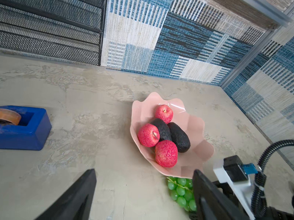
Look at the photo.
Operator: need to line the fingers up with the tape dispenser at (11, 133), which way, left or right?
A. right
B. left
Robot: B
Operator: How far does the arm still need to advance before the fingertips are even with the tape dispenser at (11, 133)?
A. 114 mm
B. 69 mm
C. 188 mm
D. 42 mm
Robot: A
